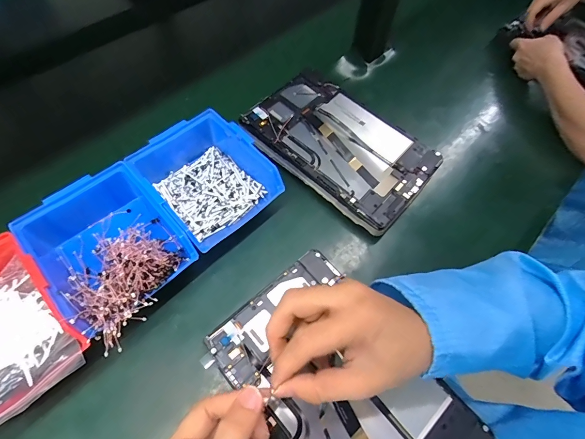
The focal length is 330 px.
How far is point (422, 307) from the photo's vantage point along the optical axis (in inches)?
10.76

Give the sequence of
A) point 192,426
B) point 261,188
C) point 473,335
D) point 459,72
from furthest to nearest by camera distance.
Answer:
point 459,72, point 261,188, point 473,335, point 192,426

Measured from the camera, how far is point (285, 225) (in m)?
0.408

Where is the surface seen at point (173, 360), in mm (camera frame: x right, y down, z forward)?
(-122, 144, 343)

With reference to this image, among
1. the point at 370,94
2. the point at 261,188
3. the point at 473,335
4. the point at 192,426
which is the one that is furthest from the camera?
the point at 370,94

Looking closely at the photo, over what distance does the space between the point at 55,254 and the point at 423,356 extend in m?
0.380

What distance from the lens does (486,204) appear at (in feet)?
1.577

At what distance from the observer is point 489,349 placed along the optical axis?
10.81 inches

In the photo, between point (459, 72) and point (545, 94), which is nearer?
point (545, 94)

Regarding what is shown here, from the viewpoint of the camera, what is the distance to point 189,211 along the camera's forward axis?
40.3cm

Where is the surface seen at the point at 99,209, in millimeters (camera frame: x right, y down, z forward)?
(-223, -12, 387)

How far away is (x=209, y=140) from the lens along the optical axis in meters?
0.449

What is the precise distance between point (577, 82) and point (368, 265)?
436 mm

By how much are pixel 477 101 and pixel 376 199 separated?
0.283m

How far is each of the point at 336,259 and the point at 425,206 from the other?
15.3cm

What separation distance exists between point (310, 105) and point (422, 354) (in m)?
0.354

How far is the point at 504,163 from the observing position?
480mm

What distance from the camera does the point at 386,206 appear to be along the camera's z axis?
1.332ft

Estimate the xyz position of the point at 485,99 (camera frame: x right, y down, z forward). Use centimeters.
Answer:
(31.3, -19.5, 54.1)

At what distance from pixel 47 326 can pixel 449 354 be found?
0.352 meters

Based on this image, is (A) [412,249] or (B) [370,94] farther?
(B) [370,94]

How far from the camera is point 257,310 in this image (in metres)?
0.342
